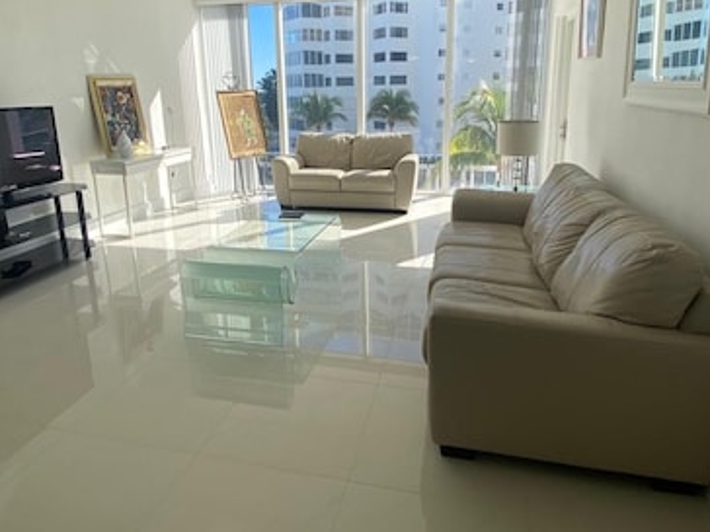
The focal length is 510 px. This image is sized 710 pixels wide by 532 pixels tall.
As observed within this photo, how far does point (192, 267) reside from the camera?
116 inches

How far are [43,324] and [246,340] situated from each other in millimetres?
1234

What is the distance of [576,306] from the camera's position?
185 cm

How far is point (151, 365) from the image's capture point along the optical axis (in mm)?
2523

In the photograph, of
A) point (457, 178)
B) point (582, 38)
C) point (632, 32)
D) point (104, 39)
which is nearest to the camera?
point (632, 32)

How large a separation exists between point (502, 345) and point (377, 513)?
653mm

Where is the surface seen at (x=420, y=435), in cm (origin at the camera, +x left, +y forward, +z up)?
(-24, 204, -63)

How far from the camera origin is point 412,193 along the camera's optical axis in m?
5.20

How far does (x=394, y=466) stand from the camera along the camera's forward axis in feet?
6.21

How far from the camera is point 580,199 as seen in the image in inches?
97.1

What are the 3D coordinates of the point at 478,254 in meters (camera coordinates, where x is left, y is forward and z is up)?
(-0.64, 2.66, 0.08)

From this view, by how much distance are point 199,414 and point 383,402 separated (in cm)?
76

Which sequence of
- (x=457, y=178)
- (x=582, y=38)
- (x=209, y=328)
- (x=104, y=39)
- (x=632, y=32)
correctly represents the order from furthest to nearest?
(x=457, y=178)
(x=104, y=39)
(x=582, y=38)
(x=209, y=328)
(x=632, y=32)

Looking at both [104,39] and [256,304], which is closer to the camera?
[256,304]

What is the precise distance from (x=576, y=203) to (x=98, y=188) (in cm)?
428

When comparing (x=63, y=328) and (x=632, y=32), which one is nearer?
(x=632, y=32)

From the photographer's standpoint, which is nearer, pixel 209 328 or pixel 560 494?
pixel 560 494

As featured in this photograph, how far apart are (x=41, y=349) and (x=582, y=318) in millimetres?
2571

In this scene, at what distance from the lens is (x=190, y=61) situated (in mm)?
6030

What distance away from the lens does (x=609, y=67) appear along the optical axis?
9.49 ft

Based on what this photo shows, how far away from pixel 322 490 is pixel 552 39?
4831 millimetres

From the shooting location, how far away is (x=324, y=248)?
13.7 ft

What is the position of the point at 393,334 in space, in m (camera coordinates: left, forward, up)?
(-0.20, 2.80, -0.34)
